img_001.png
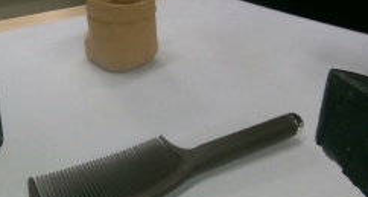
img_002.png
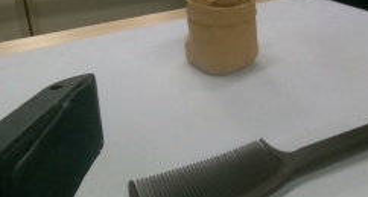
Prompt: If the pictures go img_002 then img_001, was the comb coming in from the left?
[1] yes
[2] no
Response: 2

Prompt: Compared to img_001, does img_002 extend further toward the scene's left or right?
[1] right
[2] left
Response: 2

